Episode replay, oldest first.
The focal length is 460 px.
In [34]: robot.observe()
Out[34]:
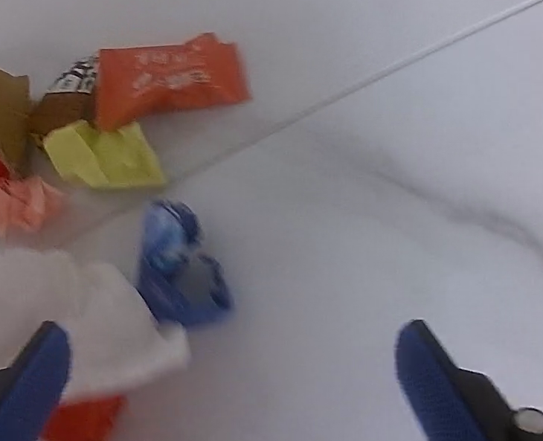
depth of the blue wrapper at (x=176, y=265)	7 inches.
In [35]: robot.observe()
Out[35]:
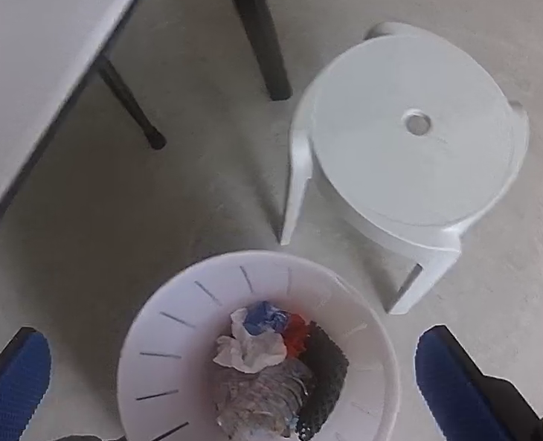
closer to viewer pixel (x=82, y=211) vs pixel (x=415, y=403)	Pixel (x=415, y=403).
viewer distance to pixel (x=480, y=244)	36 inches.
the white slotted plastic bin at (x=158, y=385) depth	18 inches.
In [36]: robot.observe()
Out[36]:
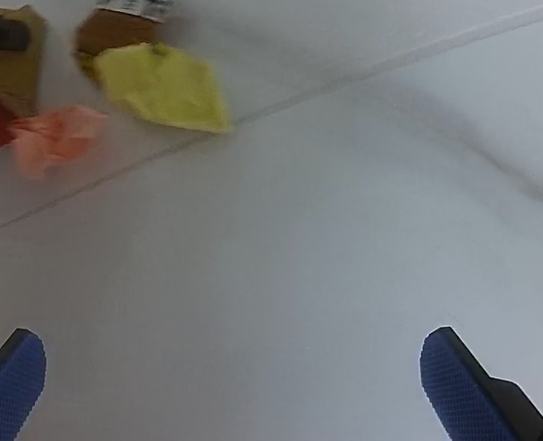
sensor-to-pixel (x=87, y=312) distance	8 inches.
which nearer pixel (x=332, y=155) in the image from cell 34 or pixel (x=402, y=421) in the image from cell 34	Pixel (x=402, y=421) in the image from cell 34.
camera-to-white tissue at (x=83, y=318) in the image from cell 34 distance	6 inches.
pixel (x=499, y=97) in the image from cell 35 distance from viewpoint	21 inches.
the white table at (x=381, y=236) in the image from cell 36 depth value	7 inches.
